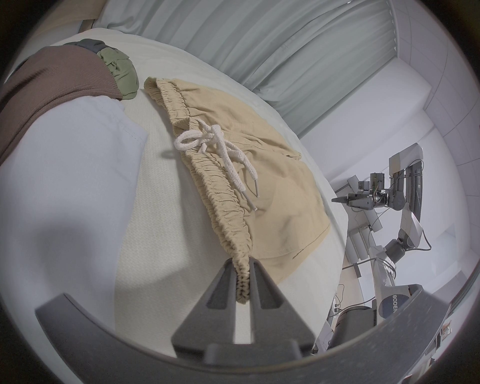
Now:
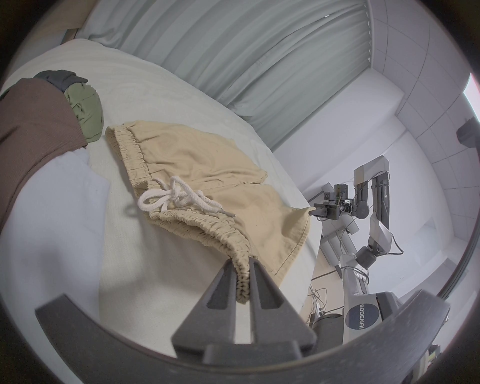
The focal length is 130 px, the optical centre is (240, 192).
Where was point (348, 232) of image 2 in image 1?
[371, 229]
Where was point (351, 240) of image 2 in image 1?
[373, 238]
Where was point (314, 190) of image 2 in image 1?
[340, 182]
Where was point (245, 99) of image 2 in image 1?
[271, 83]
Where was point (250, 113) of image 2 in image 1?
[276, 98]
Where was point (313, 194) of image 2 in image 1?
[338, 186]
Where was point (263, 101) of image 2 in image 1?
[290, 86]
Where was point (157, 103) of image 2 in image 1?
[189, 76]
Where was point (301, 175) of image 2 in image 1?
[327, 165]
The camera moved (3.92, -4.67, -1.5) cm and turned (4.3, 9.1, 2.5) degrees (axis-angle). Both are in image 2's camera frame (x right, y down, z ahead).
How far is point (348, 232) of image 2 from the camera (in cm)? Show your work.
In image 1: (371, 229)
Lens distortion: too large to triangulate
Estimated depth ~ 184.2 cm
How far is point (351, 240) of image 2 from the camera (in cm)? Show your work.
In image 1: (373, 238)
Lens distortion: too large to triangulate
Estimated depth ~ 176.6 cm
